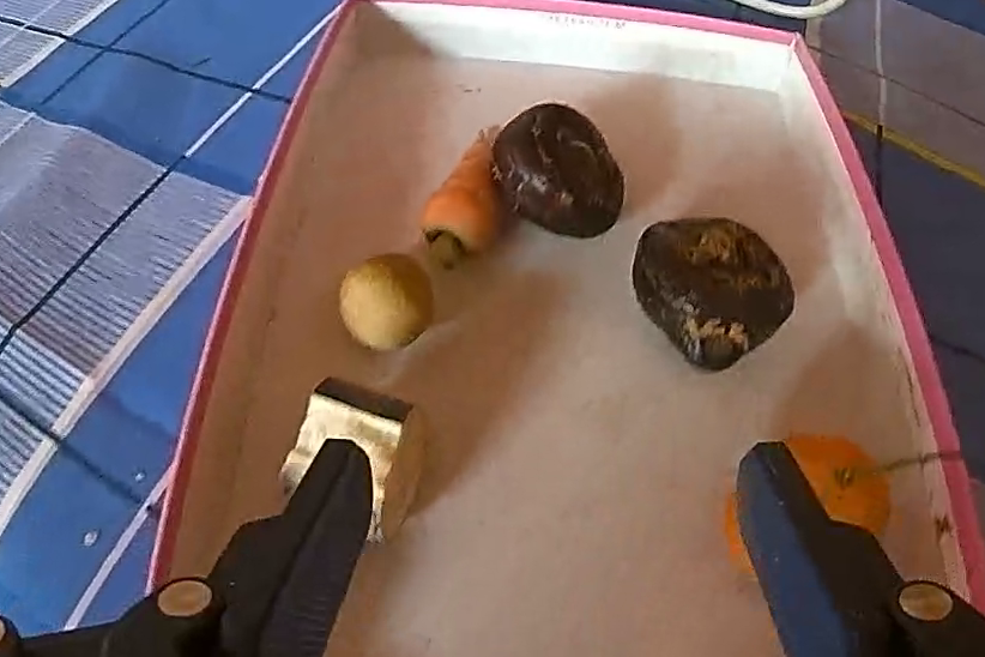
[request] Give your best guess for how wide the dark brown fruit at (707, 279) is. I need it in cm.
[reply] About 4.5 centimeters.
[request] Between the dark brown fruit at (707, 279) and the orange fruit at (853, 490), what's closest to the camera?
[reply] Going with the orange fruit.
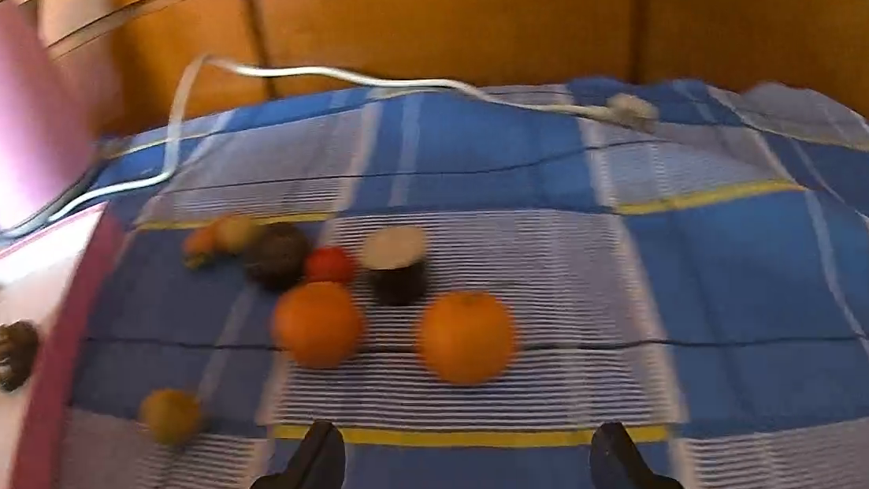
[request] Give your best guess for how wide the orange at (466, 334) is. I need it in cm.
[reply] About 3.9 centimeters.
[request] Between the red fruit at (329, 263) and the small round yellow fruit at (168, 412), what's closest to the camera?
[reply] Going with the small round yellow fruit.
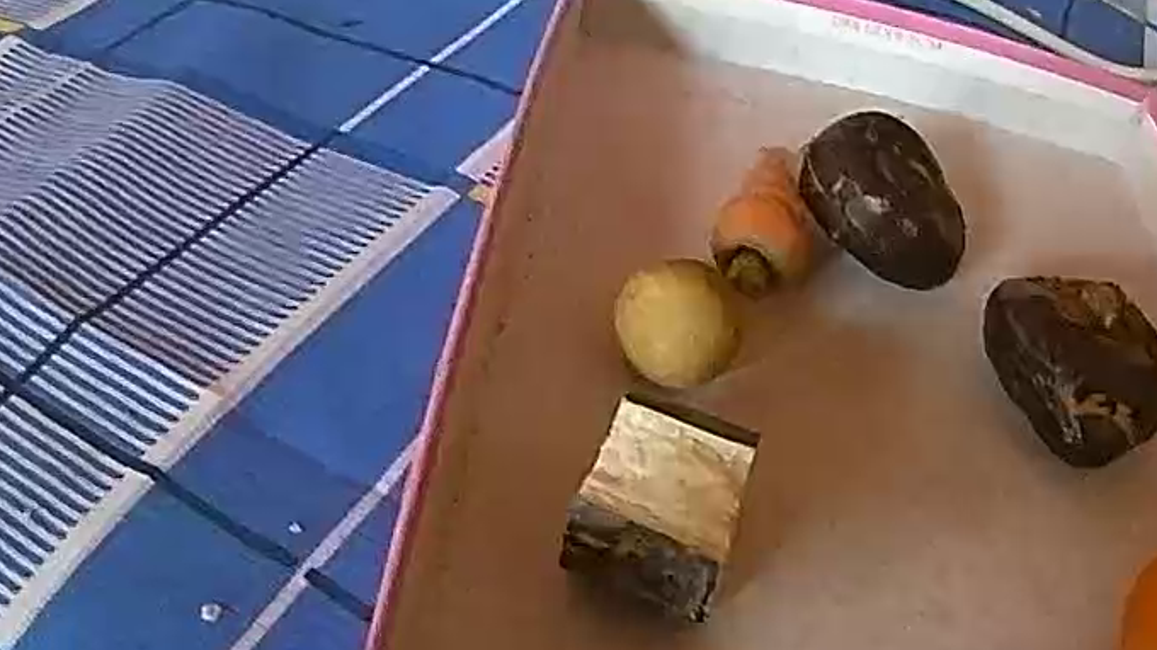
[request] Give your best guess for how wide the pale round fruit at (679, 330) is. I need it in cm.
[reply] About 2.2 centimeters.
